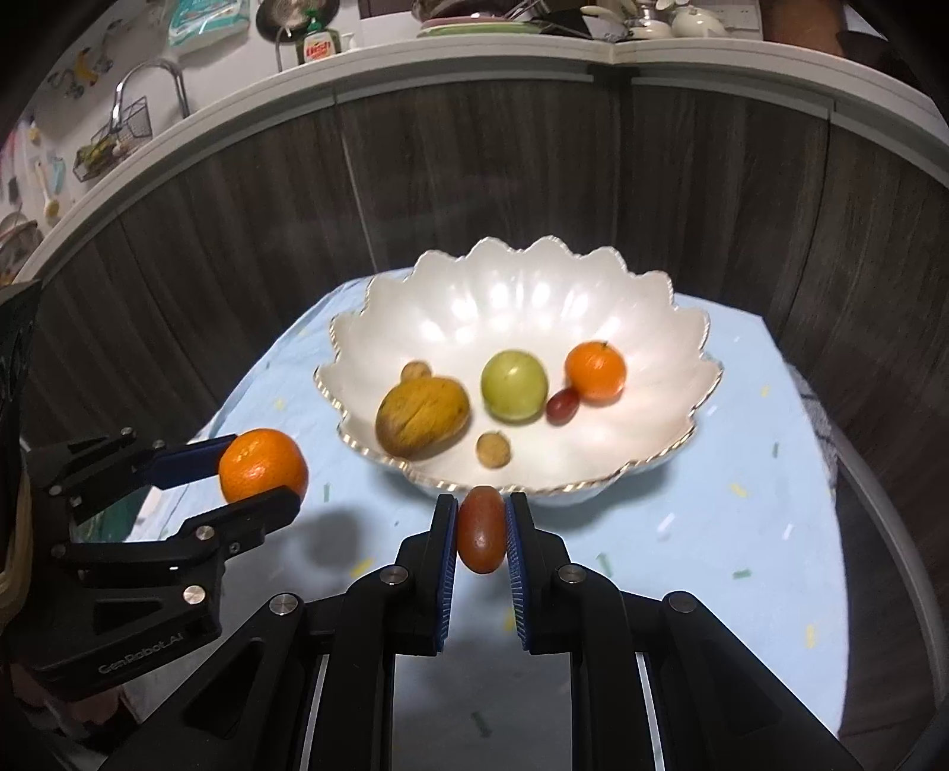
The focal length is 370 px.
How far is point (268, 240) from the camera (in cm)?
44.3
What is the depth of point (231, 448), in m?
0.137
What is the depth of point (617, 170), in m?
0.506
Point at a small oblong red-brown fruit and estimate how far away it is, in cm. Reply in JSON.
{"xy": [482, 537], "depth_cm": 10.4}
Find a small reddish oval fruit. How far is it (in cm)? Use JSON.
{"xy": [564, 402], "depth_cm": 24.8}
